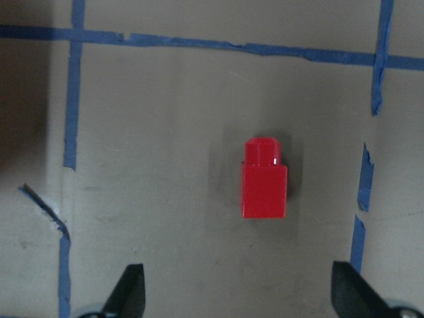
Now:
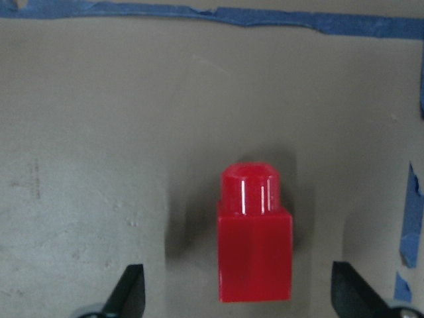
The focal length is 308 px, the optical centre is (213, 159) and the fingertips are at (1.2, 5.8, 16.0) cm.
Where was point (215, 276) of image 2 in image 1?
[237, 211]
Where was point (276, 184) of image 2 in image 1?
[278, 149]
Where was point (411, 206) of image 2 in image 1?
[365, 171]
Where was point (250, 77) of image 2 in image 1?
[265, 85]
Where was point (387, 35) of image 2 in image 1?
[350, 63]
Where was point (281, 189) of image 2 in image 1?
[281, 154]
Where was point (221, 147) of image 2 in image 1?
[244, 128]
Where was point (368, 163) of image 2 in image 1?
[337, 142]
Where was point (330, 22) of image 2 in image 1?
[315, 54]
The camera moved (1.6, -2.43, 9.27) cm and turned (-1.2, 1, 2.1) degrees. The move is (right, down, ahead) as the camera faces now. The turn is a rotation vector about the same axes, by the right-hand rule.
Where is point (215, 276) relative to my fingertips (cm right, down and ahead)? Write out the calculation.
Match in image 1: (237, 211)
Lens distortion: small
Without the rotation = (237, 211) rotated by (1.2, -1, -2.1) degrees = (233, 204)
Shift in y = 204 − 276 = -72 px
Pixels from centre = 204 − 159 = 45 px
Depth = (focal length × move down − pixels from centre × move ahead) / shift = (308 × (-2.43) − 45 × 9.27) / (-72) = (-748.44 − 417.15) / (-72) = -1165.59 / (-72) = 16.2 cm
Right of the camera = (x − centre x) × depth / focal length = (215 − 213) × 16.2 / 308 = 0.1 cm
Down from the camera = (y − centre y) × depth / focal length = (276 − 159) × 16.2 / 308 = 6.2 cm
From the fingertips = (right, down, depth) − fingertips = (0.1, 6.2, 16.2) − (1.2, 5.8, 16.0) = (-1.1, 0.4, 0.2) cm
Would closing now pinch that exact spot? yes
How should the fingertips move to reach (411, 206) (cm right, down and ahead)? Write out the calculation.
Match in image 1: (365, 171)
Lens distortion: small
Without the rotation = (365, 171) rotated by (1.2, -1, -2.1) degrees = (359, 159)
Shift in x = 359 − 411 = -52 px
Pixels from centre = 359 − 213 = 146 px
Depth = (focal length × move right − pixels from centre × move ahead) / shift = (308 × 1.6 − 146 × 9.27) / (-52) = (492.8 − 1353.42) / (-52) = -860.62 / (-52) = 16.6 cm
Right of the camera = (x − centre x) × depth / focal length = (411 − 213) × 16.6 / 308 = 10.7 cm
Down from the camera = (y − centre y) × depth / focal length = (206 − 159) × 16.6 / 308 = 2.5 cm
From the fingertips = (right, down, depth) − fingertips = (10.7, 2.5, 16.6) − (1.2, 5.8, 16.0) = (9.5, -3.3, 0.6) cm
Would closing now pinch that exact spot? no
